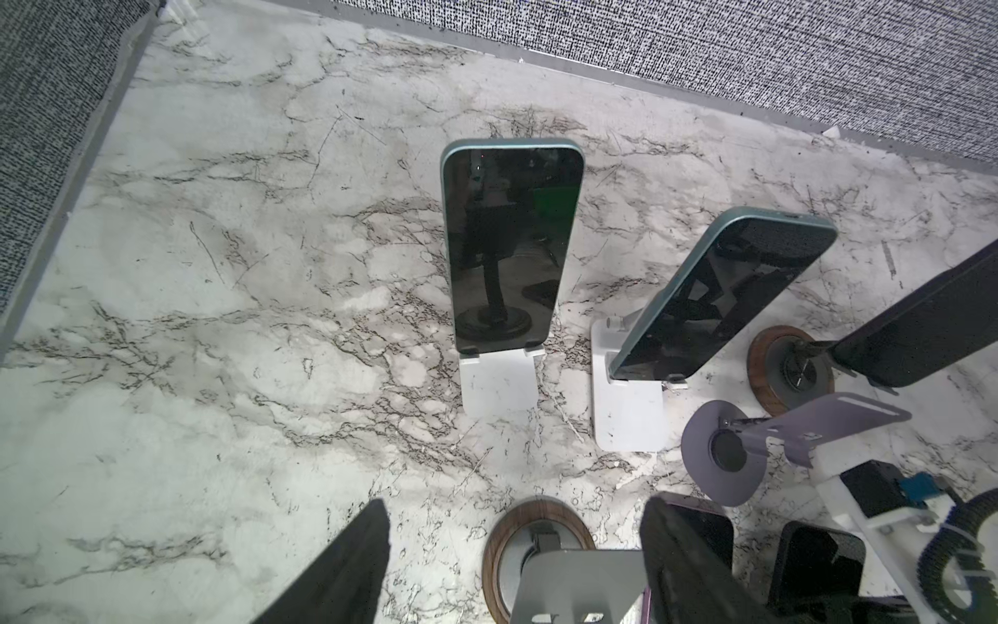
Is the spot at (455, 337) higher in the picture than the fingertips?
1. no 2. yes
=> 2
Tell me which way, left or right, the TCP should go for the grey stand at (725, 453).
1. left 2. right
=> 2
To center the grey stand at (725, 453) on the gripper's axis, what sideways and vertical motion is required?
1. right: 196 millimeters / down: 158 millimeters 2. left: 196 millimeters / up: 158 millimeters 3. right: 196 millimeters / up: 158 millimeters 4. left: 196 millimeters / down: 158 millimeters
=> 1
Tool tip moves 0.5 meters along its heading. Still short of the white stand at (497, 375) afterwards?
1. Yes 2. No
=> 2
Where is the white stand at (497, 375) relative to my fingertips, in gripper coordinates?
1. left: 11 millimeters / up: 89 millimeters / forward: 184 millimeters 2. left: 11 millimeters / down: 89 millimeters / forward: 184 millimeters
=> 2
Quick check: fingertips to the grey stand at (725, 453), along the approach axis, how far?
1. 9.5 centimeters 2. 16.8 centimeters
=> 2
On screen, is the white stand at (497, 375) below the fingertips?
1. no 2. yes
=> 1
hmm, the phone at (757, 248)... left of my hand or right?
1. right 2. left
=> 1
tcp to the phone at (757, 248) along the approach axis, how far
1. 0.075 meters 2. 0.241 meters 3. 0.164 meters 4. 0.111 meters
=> 4
